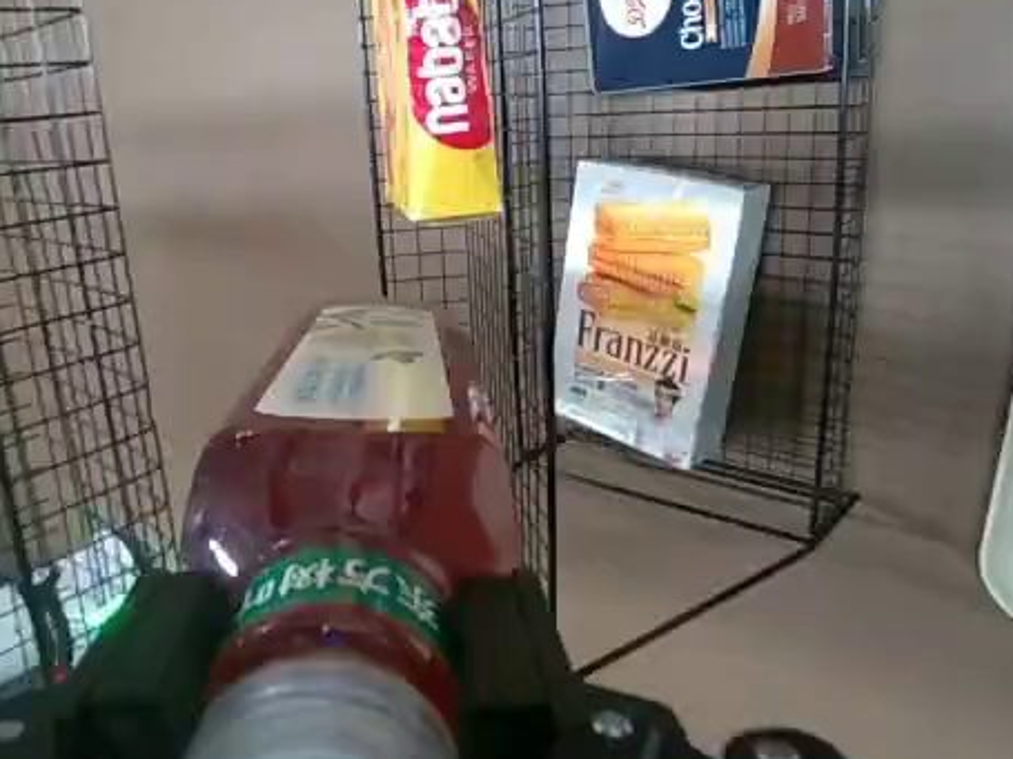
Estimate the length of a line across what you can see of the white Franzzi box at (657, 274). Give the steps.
Physical size ≈ 15.8 cm
Opposite edges: (631, 448), (674, 171)
Apparent size = sqrt((674 - 631)^2 + (448 - 171)^2) = 280 px
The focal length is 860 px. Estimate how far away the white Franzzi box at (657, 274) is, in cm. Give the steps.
Depth = focal length * physical size / apparent size = 860 * 15.8 / 280 = 48.5 cm
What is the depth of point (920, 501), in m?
0.444
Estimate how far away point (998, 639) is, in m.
0.434
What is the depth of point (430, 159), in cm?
32.8
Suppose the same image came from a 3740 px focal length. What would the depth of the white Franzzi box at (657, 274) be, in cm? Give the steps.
Depth = focal length * physical size / apparent size = 3740 * 15.8 / 280 = 211.0 cm
